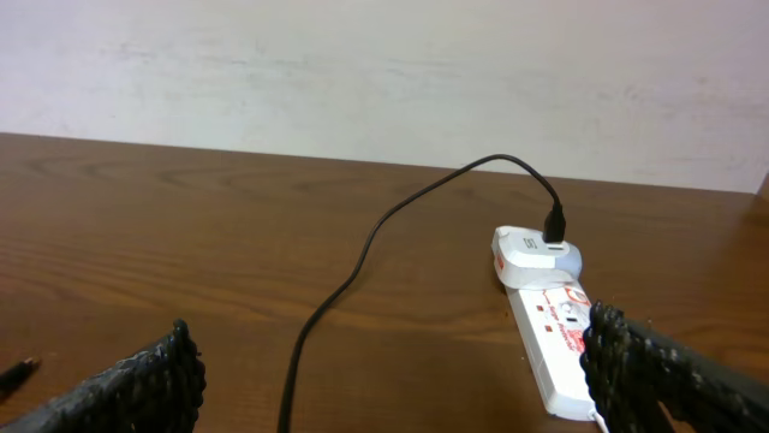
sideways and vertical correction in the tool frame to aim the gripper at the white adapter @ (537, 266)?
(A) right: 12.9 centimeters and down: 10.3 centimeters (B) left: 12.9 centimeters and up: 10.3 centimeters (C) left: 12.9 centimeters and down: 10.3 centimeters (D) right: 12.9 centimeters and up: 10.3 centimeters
A
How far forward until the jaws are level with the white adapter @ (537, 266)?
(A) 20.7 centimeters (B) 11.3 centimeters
A
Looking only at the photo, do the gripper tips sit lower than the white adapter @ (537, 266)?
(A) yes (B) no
A
